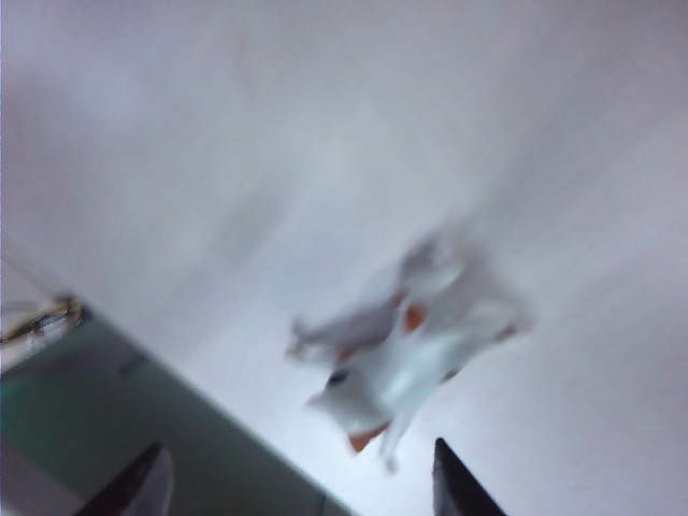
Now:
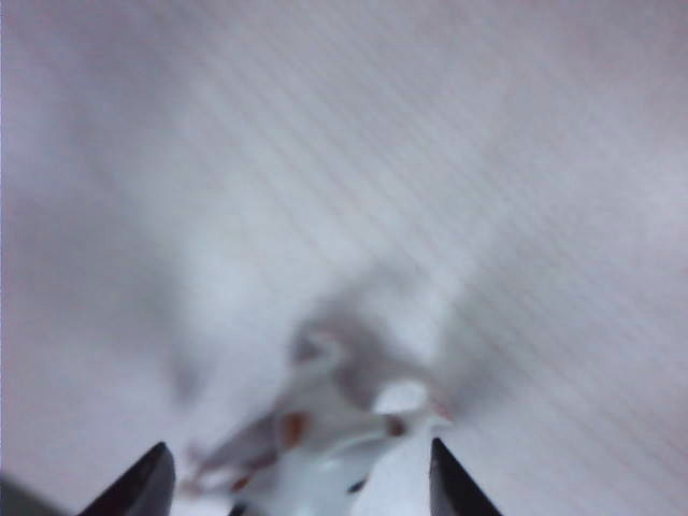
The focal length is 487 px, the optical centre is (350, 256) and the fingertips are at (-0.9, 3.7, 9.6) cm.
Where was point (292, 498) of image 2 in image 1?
[396, 371]
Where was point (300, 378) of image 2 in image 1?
[418, 279]
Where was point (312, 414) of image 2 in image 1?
[429, 309]
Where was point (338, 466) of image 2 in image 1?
[443, 354]
